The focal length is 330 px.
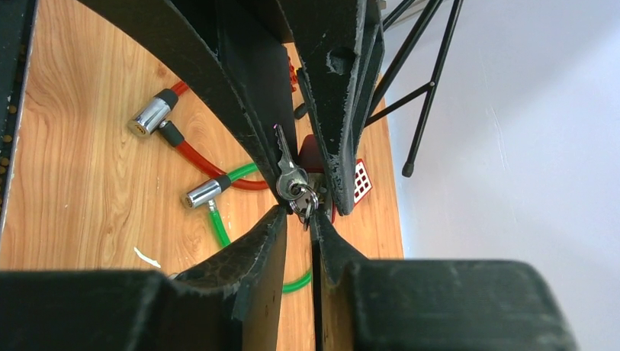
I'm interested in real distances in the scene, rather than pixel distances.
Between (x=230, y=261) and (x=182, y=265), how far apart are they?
0.300 m

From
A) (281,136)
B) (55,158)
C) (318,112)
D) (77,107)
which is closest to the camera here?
(318,112)

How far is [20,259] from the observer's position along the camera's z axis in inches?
9.90

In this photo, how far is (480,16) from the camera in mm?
751

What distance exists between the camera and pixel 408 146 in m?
0.813

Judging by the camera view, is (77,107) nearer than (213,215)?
Yes

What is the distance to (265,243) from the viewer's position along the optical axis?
9.7 cm

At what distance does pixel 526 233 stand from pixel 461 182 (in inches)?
6.24

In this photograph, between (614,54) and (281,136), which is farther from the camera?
(614,54)

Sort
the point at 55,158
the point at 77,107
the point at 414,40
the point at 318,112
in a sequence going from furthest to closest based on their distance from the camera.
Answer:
the point at 414,40, the point at 77,107, the point at 55,158, the point at 318,112

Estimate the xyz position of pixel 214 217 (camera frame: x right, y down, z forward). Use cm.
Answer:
(-10.9, 4.9, 37.6)

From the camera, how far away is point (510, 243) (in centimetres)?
65.1

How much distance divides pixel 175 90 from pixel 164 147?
2.62 inches

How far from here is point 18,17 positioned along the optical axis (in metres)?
0.279

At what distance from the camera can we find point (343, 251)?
9.1 cm

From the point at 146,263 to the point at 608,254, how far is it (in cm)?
71.8

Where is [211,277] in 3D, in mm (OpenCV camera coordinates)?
(-22, 22, 72)

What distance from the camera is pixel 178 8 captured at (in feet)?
0.254

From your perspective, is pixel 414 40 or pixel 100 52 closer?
pixel 100 52

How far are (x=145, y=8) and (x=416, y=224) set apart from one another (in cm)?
77.2

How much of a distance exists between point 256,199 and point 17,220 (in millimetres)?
249

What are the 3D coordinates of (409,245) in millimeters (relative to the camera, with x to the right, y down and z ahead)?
(237, 166, 778)

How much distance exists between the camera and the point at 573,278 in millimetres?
583
